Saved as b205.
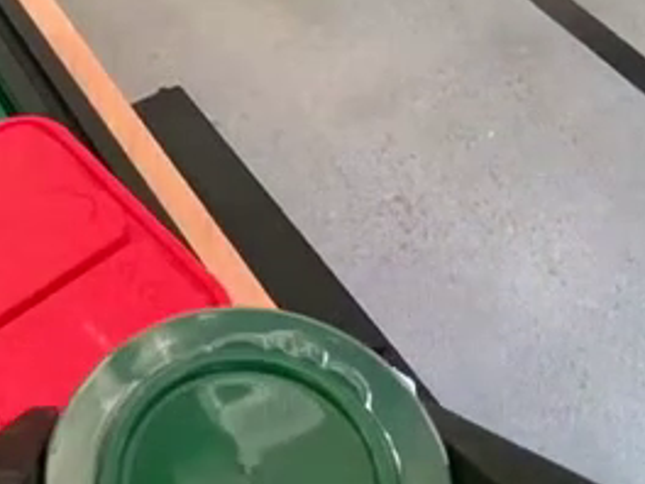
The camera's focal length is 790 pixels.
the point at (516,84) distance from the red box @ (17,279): 1535 mm
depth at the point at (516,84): 1585 mm
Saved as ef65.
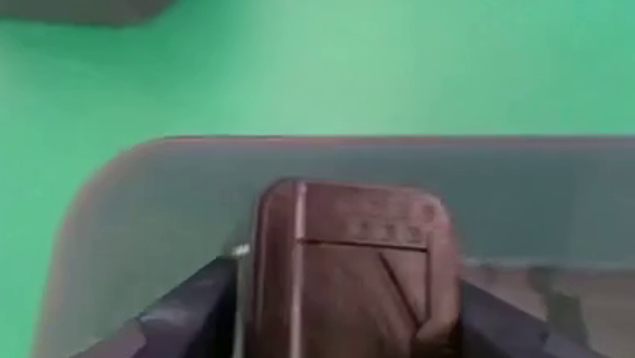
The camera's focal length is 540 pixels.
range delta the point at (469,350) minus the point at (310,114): -119 mm
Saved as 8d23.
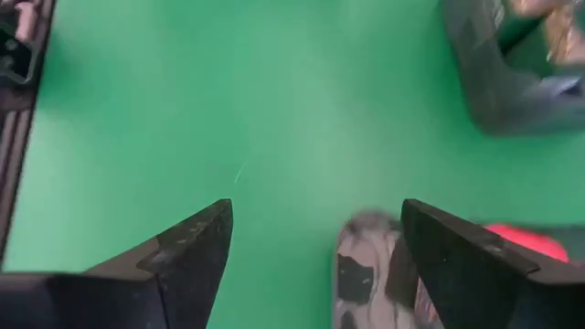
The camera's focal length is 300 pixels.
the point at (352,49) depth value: 305 mm
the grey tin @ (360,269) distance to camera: 239 mm
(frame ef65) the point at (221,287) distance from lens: 89 mm
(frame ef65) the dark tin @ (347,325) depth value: 85 mm
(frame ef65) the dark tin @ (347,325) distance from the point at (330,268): 10 mm
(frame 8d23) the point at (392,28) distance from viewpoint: 314 mm
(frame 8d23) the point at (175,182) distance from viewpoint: 265 mm
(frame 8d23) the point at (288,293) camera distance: 237 mm
